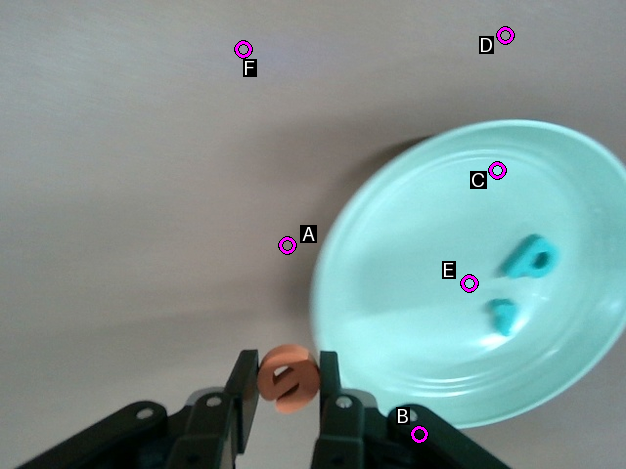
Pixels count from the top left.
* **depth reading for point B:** 101 mm
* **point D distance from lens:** 195 mm
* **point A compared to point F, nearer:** point F
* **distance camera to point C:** 214 mm
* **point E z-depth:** 238 mm
